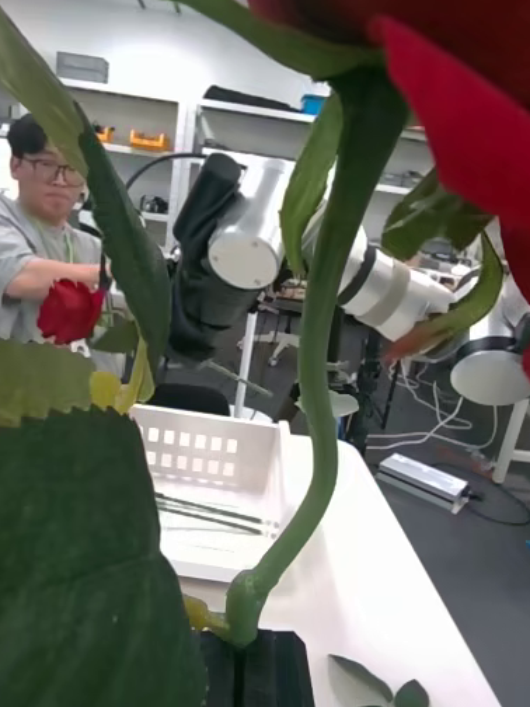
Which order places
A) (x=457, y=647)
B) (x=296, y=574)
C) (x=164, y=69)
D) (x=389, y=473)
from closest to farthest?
(x=457, y=647), (x=296, y=574), (x=389, y=473), (x=164, y=69)

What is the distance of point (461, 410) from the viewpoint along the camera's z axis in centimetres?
364.5

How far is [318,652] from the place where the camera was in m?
0.573

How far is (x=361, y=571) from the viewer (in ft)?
2.363

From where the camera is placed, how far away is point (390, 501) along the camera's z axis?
7.981 feet

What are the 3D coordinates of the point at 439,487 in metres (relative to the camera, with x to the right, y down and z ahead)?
(0.767, 0.592, 2.430)

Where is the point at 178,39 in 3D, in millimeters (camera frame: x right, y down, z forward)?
(-803, -2916, 5146)

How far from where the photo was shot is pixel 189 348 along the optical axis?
24.11 inches

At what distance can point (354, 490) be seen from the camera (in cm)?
93.2

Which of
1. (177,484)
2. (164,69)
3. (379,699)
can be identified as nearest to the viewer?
(379,699)

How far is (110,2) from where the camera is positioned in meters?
4.977

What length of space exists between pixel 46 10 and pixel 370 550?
5.715 m

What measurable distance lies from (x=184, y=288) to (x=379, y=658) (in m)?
0.443

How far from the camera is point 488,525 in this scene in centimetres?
235.5

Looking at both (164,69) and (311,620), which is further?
(164,69)

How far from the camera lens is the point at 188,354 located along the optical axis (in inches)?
24.22

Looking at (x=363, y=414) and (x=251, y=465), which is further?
(x=363, y=414)

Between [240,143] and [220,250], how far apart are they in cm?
511.3

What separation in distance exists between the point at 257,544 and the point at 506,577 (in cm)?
169.3

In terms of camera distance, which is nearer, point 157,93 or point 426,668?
point 426,668

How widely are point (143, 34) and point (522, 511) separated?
5028 millimetres

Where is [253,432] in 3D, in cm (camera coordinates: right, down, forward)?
(-1.9, 12.4, 85.5)

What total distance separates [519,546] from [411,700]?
1.979 meters
